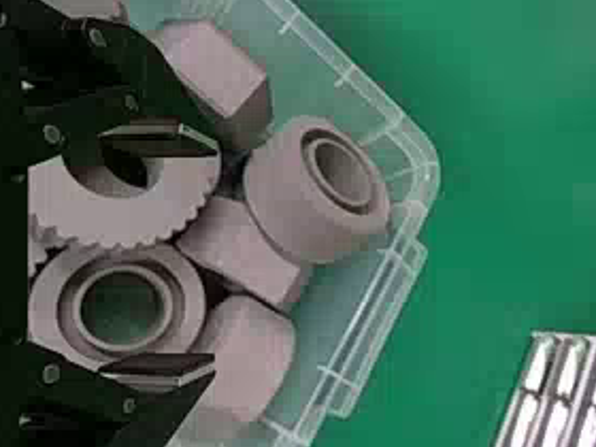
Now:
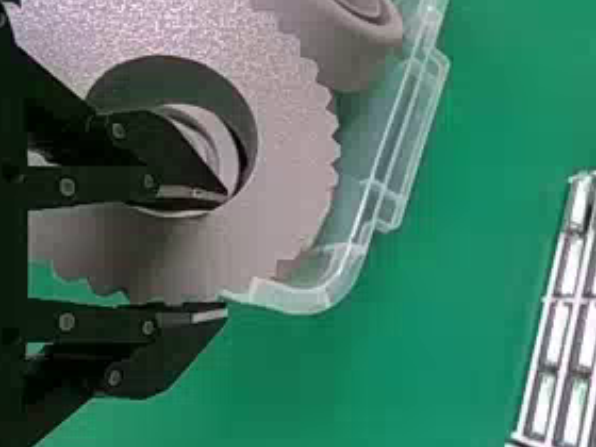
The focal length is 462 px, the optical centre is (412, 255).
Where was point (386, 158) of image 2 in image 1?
[346, 349]
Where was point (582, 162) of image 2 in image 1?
[547, 323]
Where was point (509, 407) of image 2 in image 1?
out of view
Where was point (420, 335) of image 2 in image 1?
out of view
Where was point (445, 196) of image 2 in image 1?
[409, 343]
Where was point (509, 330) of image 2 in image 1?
out of view
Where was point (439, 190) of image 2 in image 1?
[403, 336]
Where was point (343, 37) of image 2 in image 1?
[328, 227]
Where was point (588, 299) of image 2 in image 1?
out of view
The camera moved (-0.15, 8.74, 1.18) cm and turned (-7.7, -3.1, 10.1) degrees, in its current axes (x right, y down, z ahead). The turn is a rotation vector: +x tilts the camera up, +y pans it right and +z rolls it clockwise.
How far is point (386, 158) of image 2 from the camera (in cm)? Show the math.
Same point in image 1: (346, 349)
Lens distortion: small
Without the rotation = (346, 349) rotated by (7.7, 3.1, -10.1) degrees = (384, 293)
Shift in y = 293 - 158 = 135 px
Pixels from centre = 293 - 255 = 38 px
Depth = (focal length × move down - pixels from centre × move ahead) / shift = (462 × 8.74 - 38 × 1.18) / 135 = (4037.88 - 44.84) / 135 = 3993.04 / 135 = 29.6 cm
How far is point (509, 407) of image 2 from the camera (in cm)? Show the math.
Same point in image 1: out of view, so can't triangulate
Estimated depth ≈ 52.2 cm
